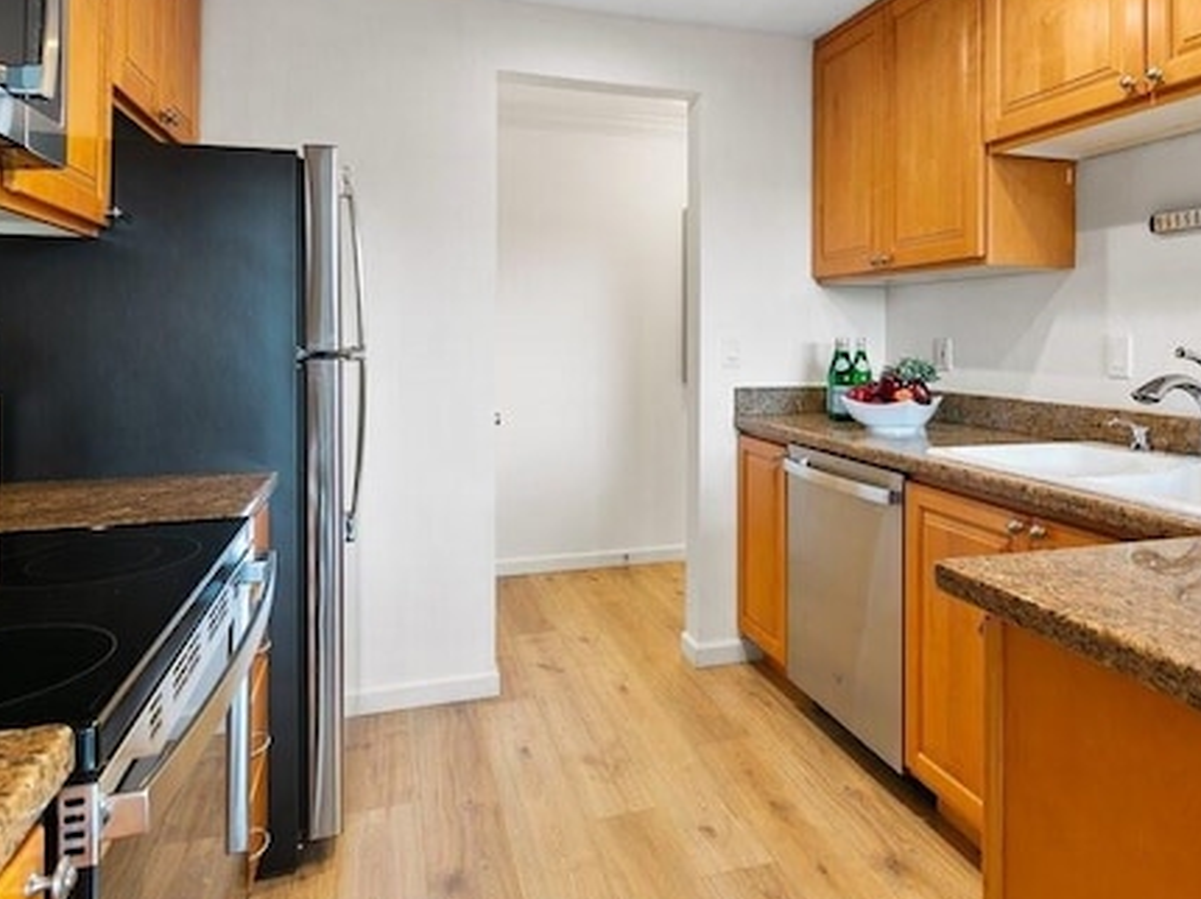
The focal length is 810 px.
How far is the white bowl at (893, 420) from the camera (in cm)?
253.5
